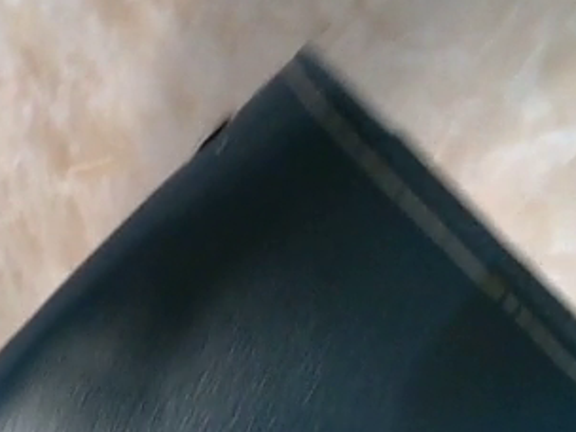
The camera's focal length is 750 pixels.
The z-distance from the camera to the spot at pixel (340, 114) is 9.4cm.
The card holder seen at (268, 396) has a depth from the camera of 10.5cm.
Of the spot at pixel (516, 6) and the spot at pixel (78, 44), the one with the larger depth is the spot at pixel (78, 44).
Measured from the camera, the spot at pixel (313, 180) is 9.6cm away.
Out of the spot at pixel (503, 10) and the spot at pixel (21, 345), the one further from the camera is the spot at pixel (503, 10).
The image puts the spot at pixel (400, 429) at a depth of 10.7cm.
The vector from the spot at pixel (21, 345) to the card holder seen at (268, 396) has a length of 3.7cm.
